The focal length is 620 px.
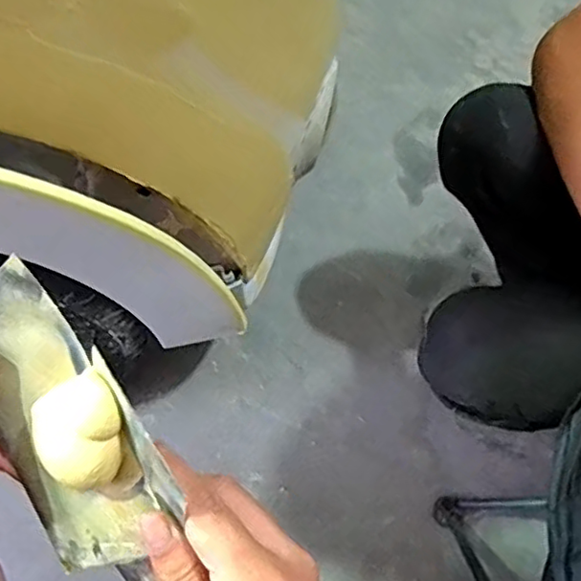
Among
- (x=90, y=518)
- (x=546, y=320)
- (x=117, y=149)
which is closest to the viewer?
(x=90, y=518)

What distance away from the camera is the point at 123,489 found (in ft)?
0.951

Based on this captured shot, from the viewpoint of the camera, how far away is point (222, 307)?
0.597 meters

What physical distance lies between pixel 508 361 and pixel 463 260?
20.61 inches

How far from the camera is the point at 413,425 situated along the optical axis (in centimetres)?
95.5

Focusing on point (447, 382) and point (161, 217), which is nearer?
point (161, 217)

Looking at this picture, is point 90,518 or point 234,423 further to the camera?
point 234,423

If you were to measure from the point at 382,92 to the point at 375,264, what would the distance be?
15.29 inches

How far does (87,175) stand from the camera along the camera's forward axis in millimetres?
431

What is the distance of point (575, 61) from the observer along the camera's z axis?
0.604m

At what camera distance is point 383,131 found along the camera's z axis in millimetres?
1193

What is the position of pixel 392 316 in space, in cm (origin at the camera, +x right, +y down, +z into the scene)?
(16.7, 4.2, 102.9)

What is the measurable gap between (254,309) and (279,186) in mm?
437

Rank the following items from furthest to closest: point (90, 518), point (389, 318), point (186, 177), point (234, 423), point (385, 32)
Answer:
point (385, 32) → point (389, 318) → point (234, 423) → point (186, 177) → point (90, 518)

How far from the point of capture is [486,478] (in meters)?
0.923

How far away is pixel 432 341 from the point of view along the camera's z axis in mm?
629

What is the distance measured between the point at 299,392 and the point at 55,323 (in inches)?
27.48

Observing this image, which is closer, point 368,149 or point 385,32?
point 368,149

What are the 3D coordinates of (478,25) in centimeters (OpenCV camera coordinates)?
(41.2, -58.3, 139.0)

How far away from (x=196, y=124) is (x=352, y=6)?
38.75 inches

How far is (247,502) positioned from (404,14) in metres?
1.312

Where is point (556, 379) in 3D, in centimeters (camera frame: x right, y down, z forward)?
(25.2, 8.4, 60.4)

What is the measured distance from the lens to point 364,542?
33.99 inches
